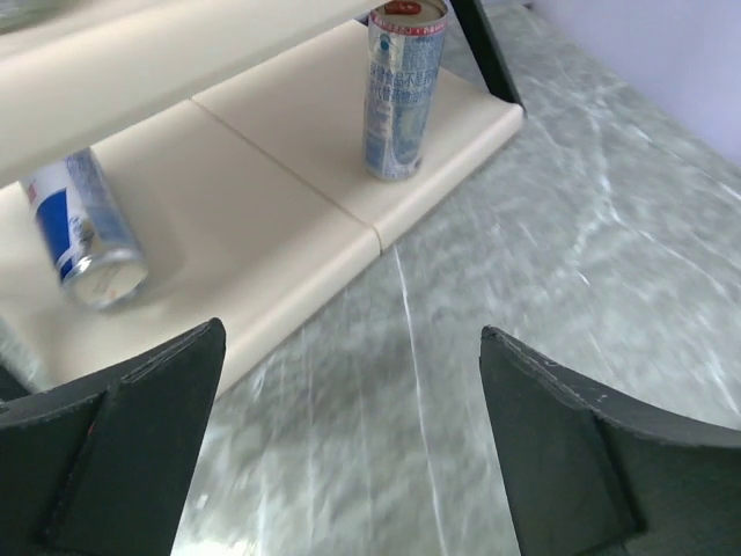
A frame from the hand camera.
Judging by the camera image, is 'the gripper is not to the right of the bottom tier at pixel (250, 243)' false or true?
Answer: False
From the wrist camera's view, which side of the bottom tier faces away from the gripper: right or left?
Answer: Left
